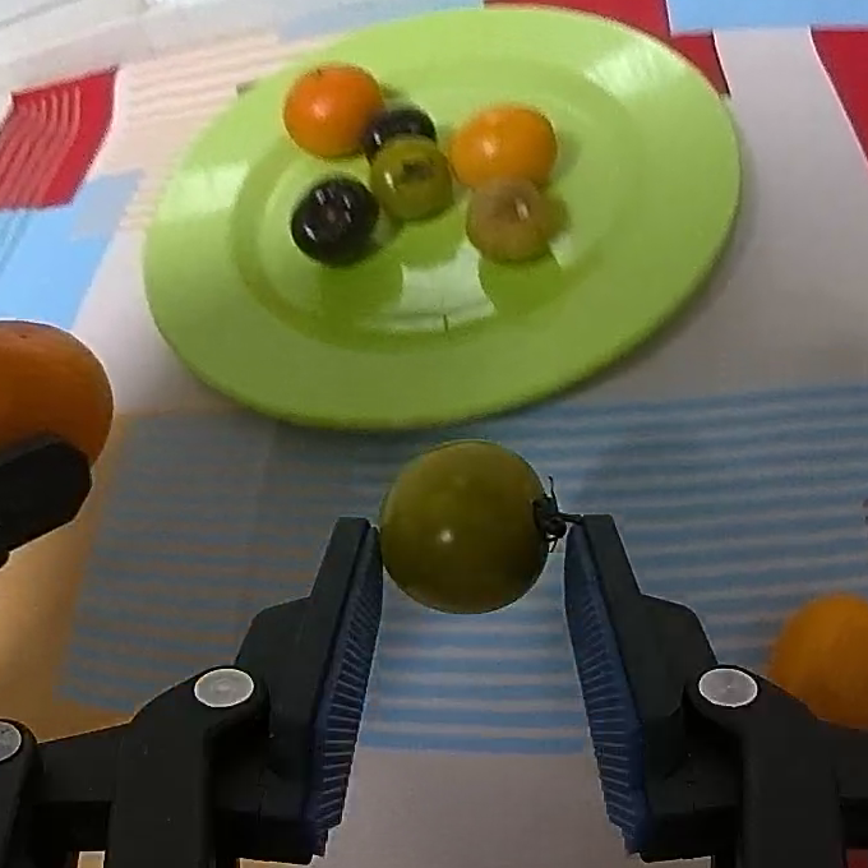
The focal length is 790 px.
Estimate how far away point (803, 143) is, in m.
0.276
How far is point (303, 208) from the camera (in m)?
0.259
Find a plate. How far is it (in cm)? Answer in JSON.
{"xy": [421, 333], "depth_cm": 24.5}
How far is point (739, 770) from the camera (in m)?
0.064
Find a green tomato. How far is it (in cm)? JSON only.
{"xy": [463, 546], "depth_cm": 11.2}
